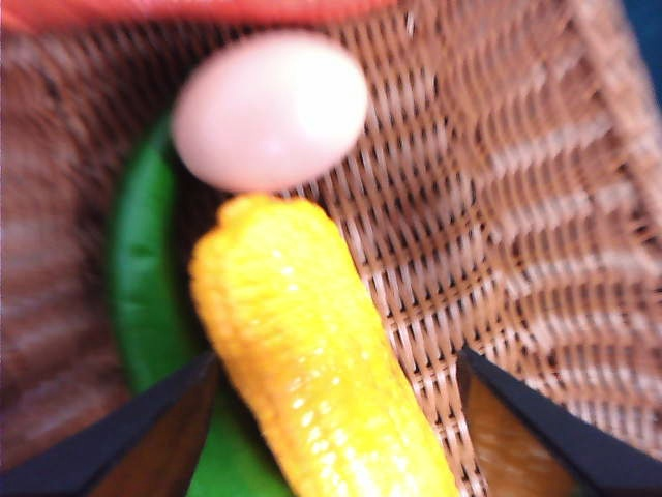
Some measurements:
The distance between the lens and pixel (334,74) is 14.3 cm.
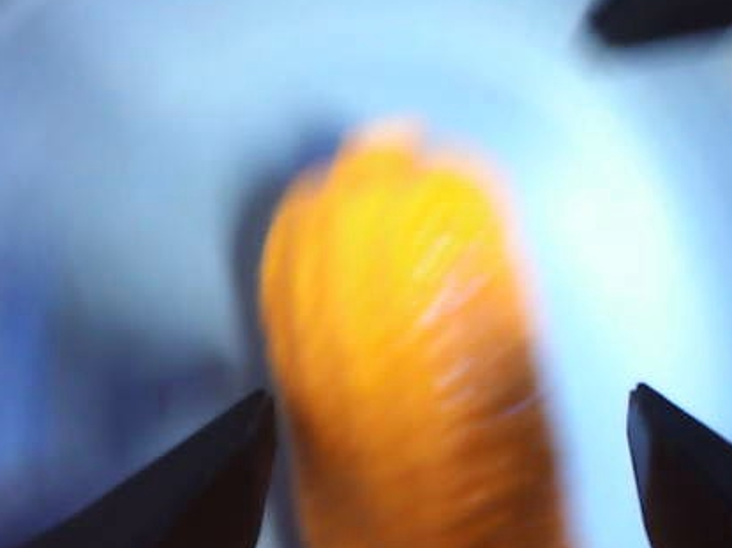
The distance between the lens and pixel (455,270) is 14.0 cm.
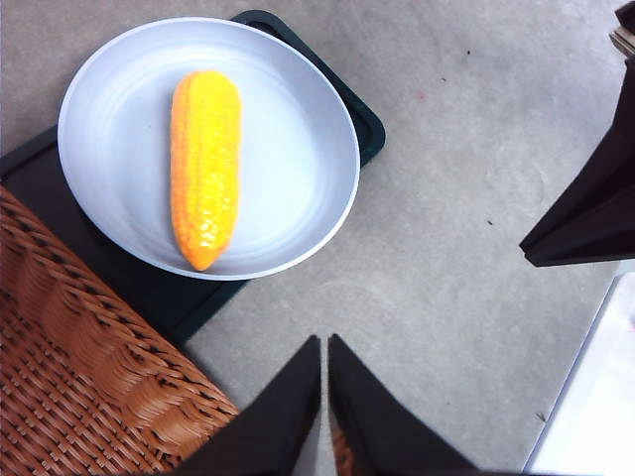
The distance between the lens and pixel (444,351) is 35.4 cm.
